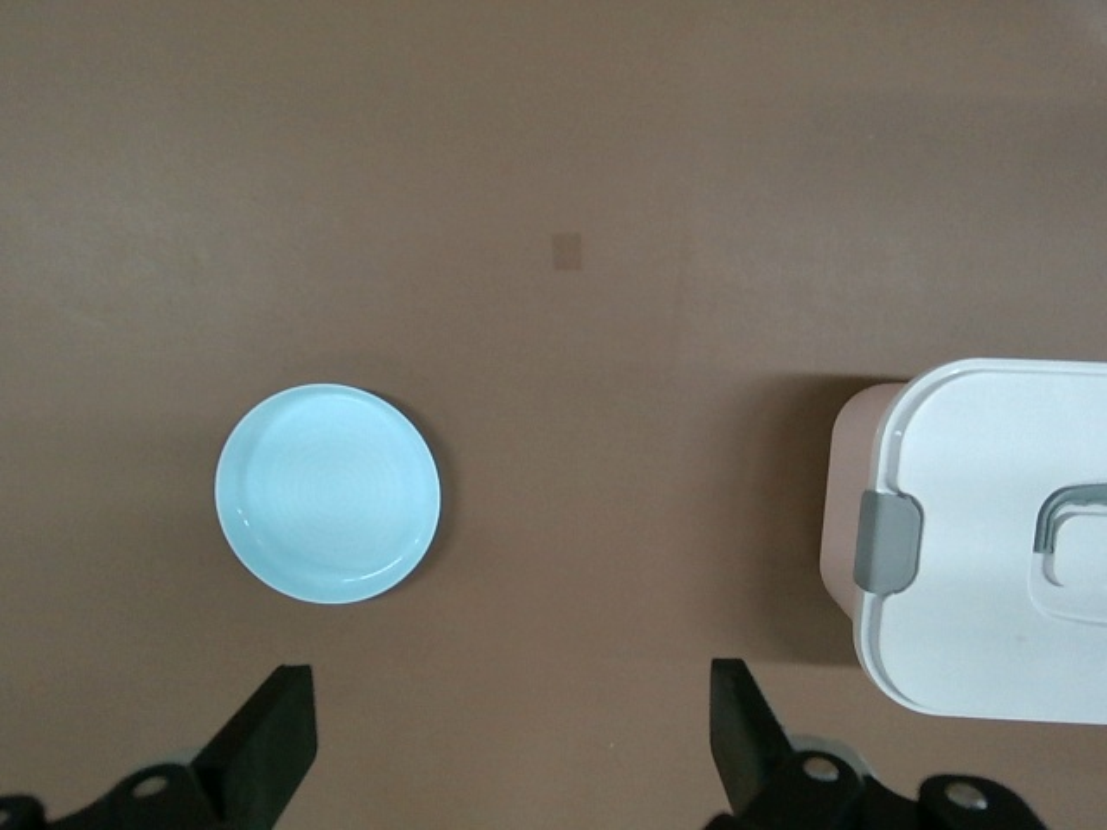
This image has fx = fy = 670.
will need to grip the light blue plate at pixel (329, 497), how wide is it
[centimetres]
about 18.6 centimetres

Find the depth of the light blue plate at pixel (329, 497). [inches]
about 22.3 inches

